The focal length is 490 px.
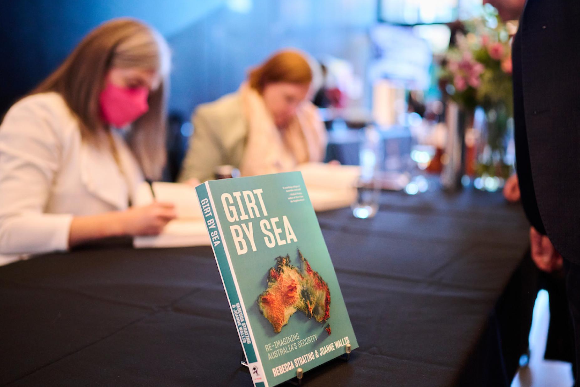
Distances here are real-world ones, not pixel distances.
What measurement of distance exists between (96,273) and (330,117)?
171 inches

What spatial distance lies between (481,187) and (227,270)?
6.23 ft

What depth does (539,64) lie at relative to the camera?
80 centimetres

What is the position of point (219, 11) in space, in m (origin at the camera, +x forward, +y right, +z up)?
(3.94, -0.56, 1.45)

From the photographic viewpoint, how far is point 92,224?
111cm

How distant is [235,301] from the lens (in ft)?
1.72

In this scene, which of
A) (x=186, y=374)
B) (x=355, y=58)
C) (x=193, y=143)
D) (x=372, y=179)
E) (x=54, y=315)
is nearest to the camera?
(x=186, y=374)

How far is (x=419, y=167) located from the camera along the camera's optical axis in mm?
2327

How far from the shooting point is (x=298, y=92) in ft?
7.50

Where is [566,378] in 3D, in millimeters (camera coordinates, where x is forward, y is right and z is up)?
(1793, 1023, -685)

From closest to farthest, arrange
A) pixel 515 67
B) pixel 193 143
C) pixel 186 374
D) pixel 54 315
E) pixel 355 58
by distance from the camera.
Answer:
pixel 186 374, pixel 54 315, pixel 515 67, pixel 193 143, pixel 355 58

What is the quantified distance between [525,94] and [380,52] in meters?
6.54

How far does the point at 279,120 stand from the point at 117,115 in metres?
1.12

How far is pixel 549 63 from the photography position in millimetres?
786

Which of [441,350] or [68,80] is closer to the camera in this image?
[441,350]

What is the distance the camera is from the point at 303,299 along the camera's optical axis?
22.6 inches

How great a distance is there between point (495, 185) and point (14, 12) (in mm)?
2291

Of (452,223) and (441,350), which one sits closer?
(441,350)

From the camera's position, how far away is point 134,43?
4.46 ft

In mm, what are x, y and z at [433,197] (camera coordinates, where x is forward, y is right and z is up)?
(1989, 583, -15)

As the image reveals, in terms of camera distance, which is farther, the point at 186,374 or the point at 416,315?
the point at 416,315

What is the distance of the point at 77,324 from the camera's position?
70cm

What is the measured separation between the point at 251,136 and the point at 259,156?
13 cm
